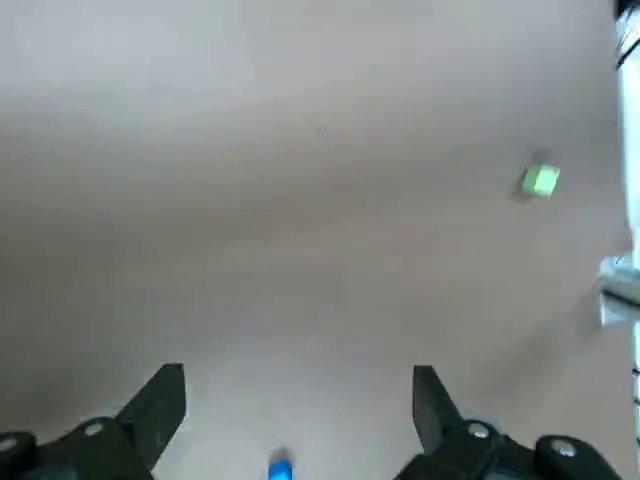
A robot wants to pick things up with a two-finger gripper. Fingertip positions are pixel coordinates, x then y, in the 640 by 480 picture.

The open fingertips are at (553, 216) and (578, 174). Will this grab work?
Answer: No

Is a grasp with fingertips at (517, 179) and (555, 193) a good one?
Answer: Yes

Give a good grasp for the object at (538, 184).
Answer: [[519, 174], [557, 185]]

